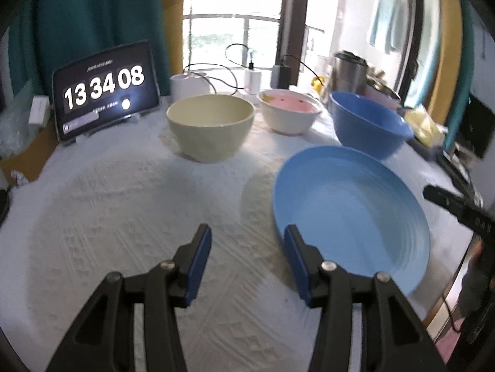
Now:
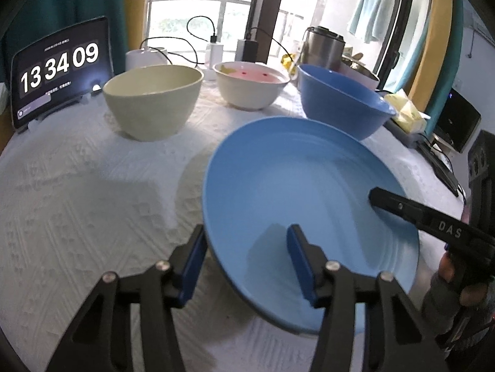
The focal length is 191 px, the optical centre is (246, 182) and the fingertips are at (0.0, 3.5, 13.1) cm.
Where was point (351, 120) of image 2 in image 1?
[377, 143]
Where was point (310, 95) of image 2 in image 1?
[342, 123]
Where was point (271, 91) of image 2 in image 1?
[308, 118]
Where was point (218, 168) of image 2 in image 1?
[281, 191]
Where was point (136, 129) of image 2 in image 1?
[201, 153]
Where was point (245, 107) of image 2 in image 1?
[286, 132]
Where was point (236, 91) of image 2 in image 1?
[278, 118]
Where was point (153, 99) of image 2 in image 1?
[220, 130]
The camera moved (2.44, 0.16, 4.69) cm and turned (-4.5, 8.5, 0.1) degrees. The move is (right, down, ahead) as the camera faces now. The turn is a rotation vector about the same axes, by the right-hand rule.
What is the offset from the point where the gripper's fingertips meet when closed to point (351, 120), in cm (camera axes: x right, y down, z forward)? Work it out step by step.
Match in image 1: (377, 143)
Lens distortion: too large to triangulate
Estimated depth ≈ 20.5 cm
Right of the camera ≈ 13.3 cm
Down from the camera ≈ -7.7 cm
From the fingertips = (right, down, depth) - fingertips = (13.3, -7.7, 20.5) - (0.0, 3.5, 13.1) = (13.3, -11.2, 7.4) cm
Between the fingers? no
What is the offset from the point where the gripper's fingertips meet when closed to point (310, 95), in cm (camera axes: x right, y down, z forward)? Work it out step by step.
Match in image 1: (342, 123)
Lens distortion: too large to triangulate
Estimated depth ≈ 22.3 cm
Right of the camera ≈ 8.5 cm
Down from the camera ≈ -11.4 cm
From the fingertips = (right, down, depth) - fingertips = (8.5, -11.4, 22.3) - (0.0, 3.5, 13.1) = (8.5, -14.9, 9.2) cm
Between the fingers? no
